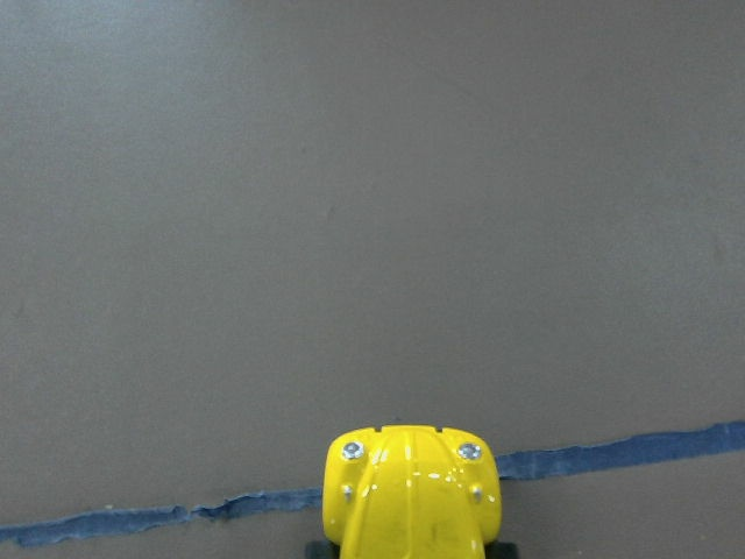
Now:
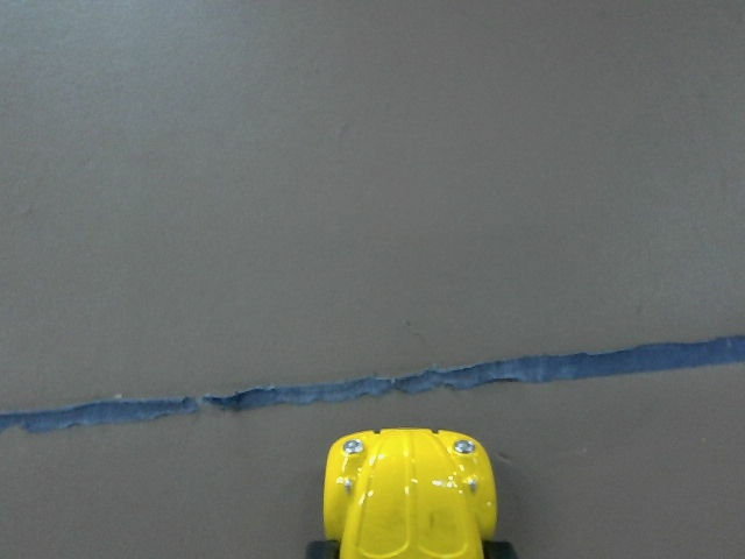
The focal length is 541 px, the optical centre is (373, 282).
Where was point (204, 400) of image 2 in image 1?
[194, 511]
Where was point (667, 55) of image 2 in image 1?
[657, 120]
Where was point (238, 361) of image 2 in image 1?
[227, 466]
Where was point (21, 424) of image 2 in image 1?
[13, 539]
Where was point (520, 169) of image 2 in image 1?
[509, 250]
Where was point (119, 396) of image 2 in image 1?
[109, 507]
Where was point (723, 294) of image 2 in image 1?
[720, 377]
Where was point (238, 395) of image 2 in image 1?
[227, 503]
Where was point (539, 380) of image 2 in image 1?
[532, 477]
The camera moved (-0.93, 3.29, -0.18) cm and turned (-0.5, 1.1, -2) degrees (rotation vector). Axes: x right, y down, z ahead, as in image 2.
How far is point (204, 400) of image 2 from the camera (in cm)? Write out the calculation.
Same point in image 1: (194, 511)
Lens distortion: small
Without the rotation = (194, 511) rotated by (0.5, -1.1, 2) degrees = (175, 500)
Parallax in y = 500 - 400 = 100 px
Pixels from centre = 500 - 282 = 218 px
Depth = (focal length * move down - pixels from centre * move ahead) / parallax = (541 * 3.29 - 218 * (-0.18)) / 100 = (1779.89 - (-39.24)) / 100 = 1819.13 / 100 = 18.2 cm
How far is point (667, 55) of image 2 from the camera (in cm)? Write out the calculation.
Same point in image 1: (657, 120)
Lens distortion: small
Without the rotation = (657, 120) rotated by (0.5, -1.1, 2) degrees = (650, 126)
Parallax in y = 126 - 55 = 71 px
Pixels from centre = 126 - 282 = -156 px
Depth = (focal length * move down - pixels from centre * move ahead) / parallax = (541 * 3.29 - (-156) * (-0.18)) / 71 = (1779.89 - 28.08) / 71 = 1751.81 / 71 = 24.7 cm
